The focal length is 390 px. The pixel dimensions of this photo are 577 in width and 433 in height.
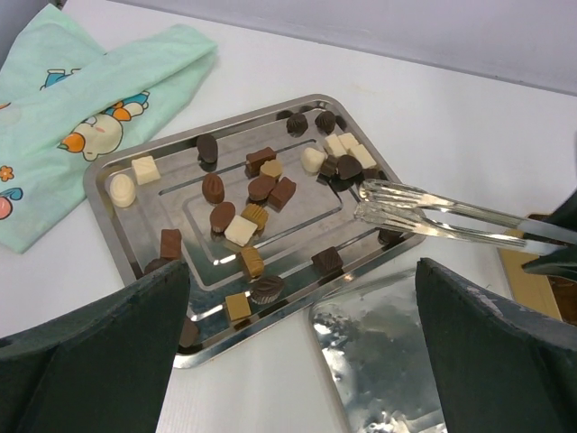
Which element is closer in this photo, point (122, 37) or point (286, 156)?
point (286, 156)

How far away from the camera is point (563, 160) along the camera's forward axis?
595mm

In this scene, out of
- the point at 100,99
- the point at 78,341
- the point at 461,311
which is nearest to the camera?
the point at 78,341

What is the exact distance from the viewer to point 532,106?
25.53 inches

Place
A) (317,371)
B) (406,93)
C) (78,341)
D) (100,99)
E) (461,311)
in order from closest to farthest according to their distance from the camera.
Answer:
(78,341) < (461,311) < (317,371) < (100,99) < (406,93)

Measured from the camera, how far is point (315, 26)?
0.629 meters

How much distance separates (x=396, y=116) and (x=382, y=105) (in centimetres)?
2.7

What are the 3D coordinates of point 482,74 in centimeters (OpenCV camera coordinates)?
(34.8, -25.5, 67.9)

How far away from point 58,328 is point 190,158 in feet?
1.345

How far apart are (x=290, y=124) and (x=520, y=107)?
1.355ft

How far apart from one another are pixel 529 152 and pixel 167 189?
1.769 feet

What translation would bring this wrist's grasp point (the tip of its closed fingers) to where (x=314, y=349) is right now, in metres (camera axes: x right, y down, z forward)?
(0.021, 0.116, 0.245)

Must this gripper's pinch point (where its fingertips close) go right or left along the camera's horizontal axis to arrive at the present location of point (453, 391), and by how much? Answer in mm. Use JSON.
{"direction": "right", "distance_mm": 42}

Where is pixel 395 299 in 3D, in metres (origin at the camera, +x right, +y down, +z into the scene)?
(0.121, 0.094, 0.433)

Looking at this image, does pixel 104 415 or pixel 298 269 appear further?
pixel 298 269

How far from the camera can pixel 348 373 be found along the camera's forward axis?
0.386 metres

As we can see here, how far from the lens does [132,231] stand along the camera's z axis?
421mm

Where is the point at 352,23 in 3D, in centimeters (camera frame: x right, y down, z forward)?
(10.2, -31.1, 62.0)

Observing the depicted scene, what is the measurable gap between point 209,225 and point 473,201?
1.163 ft

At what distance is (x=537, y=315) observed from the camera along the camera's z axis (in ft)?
0.289

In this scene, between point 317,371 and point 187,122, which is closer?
point 317,371

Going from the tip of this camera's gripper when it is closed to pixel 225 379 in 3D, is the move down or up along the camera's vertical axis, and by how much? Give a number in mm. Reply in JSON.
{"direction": "down", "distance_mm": 135}

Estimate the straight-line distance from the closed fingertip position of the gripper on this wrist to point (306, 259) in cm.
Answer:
29.3

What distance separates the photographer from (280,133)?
522 mm

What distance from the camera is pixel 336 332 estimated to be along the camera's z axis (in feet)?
1.328

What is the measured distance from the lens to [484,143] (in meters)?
0.583

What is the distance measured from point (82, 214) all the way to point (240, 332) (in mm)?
211
